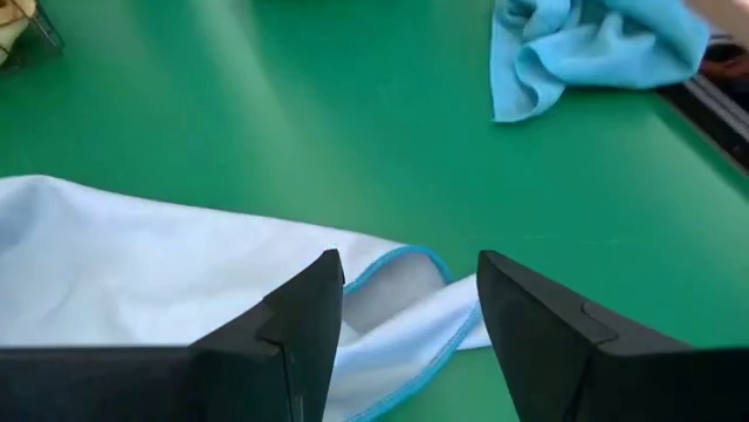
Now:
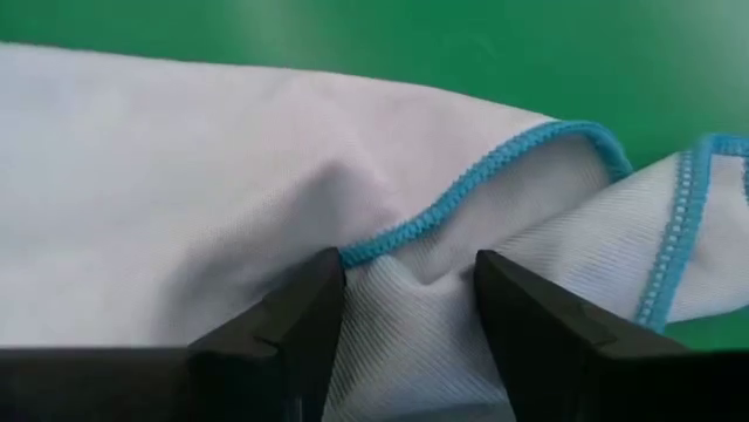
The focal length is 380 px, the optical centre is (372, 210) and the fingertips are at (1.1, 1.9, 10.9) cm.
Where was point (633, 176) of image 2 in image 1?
[456, 282]
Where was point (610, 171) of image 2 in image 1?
[446, 279]
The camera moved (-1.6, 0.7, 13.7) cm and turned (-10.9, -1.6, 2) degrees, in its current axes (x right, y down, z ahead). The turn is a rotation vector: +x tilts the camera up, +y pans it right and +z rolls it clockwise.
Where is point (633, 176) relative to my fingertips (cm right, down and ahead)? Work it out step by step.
Same point in image 1: (456, 282)
Lens distortion: small
With the camera's turn undone = (456, 282) rotated by (10.9, 1.6, -2) degrees = (467, 206)
Shift in x = 467 - 633 = -166 px
Pixels from centre = 467 - 372 = 95 px
Depth = (focal length · move right - pixels from centre · move ahead) / shift = (380 · (-1.6) - 95 · 13.7) / (-166) = (-608 - 1301.5) / (-166) = -1909.5 / (-166) = 11.5 cm
Right of the camera = (x - centre x) · depth / focal length = (633 - 372) · 11.5 / 380 = 7.9 cm
Down from the camera = (y - centre y) · depth / focal length = (176 - 210) · 11.5 / 380 = -1.0 cm
Offset = (right, down, depth) - fingertips = (7.9, -1.0, 11.5) - (1.1, 1.9, 10.9) = (6.8, -2.9, 0.6) cm
Is that point where the fingertips would close? no
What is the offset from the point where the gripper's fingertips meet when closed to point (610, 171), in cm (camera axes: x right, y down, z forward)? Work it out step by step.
Same point in image 1: (446, 279)
Lens distortion: small
With the camera's turn undone = (446, 279) rotated by (10.9, 1.6, -2) degrees = (457, 203)
Shift in x = 457 - 610 = -153 px
Pixels from centre = 457 - 372 = 85 px
Depth = (focal length · move right - pixels from centre · move ahead) / shift = (380 · (-1.6) - 85 · 13.7) / (-153) = (-608 - 1164.5) / (-153) = -1772.5 / (-153) = 11.6 cm
Right of the camera = (x - centre x) · depth / focal length = (610 - 372) · 11.6 / 380 = 7.3 cm
Down from the camera = (y - centre y) · depth / focal length = (171 - 210) · 11.6 / 380 = -1.2 cm
Offset = (right, down, depth) - fingertips = (7.3, -1.2, 11.6) - (1.1, 1.9, 10.9) = (6.2, -3.1, 0.7) cm
Is that point where the fingertips would close? no
